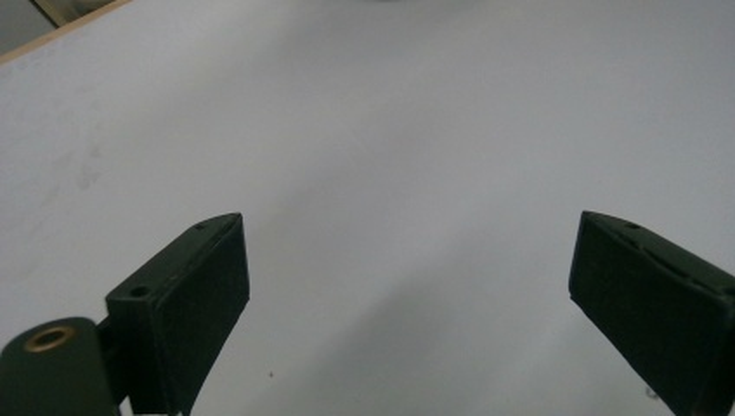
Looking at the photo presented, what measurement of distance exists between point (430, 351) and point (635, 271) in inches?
3.25

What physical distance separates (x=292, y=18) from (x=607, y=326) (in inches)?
10.54

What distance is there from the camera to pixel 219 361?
5.97 inches

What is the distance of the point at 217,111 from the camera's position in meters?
0.229

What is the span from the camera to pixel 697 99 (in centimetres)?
17.9

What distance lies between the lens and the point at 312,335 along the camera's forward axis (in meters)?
0.151

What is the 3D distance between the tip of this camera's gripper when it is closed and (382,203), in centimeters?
6.4

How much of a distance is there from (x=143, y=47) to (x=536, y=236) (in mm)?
300

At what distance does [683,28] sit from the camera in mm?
203

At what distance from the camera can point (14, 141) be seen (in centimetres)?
24.7

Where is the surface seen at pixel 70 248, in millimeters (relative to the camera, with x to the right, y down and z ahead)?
(-154, 21, 193)

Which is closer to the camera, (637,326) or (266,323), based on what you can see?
(637,326)

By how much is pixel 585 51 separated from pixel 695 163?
0.084 metres

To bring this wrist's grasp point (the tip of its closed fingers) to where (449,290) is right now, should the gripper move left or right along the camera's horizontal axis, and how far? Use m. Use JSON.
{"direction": "right", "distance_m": 0.023}

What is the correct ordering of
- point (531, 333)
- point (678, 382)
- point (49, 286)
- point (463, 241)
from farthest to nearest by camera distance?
point (49, 286)
point (463, 241)
point (531, 333)
point (678, 382)

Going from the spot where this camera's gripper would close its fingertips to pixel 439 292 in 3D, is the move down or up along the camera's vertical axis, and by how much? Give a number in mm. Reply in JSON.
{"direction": "down", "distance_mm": 26}

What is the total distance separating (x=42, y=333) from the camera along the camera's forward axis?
61 millimetres

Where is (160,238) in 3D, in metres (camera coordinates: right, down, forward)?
(-0.104, 0.015, 0.188)

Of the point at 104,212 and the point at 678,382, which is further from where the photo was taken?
the point at 104,212

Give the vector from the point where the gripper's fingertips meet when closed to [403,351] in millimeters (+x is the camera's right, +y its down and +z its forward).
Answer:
(4, 47, 29)

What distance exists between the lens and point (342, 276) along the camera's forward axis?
0.532ft

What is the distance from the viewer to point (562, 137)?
180 mm

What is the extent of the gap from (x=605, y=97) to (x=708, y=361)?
0.161 meters

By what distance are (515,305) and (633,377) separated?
4.3cm

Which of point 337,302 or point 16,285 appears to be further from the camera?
point 16,285

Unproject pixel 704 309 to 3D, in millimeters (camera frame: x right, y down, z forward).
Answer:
(57, 17, 63)

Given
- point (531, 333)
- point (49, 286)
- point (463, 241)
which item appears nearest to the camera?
point (531, 333)
